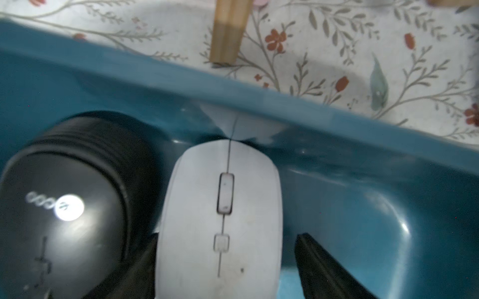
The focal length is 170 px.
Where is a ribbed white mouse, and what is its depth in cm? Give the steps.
Location: (220, 237)
Edge pixels: (161, 218), (282, 220)
Size in the image = √((282 - 161)² + (220 - 218)²) = 121 px
Real size ≈ 5.4 cm
Depth = focal length · real size / size in the image = 170 · 5.4 / 121 = 7.6 cm
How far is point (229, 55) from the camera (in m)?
0.088
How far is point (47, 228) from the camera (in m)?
0.065
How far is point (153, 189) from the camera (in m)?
0.088
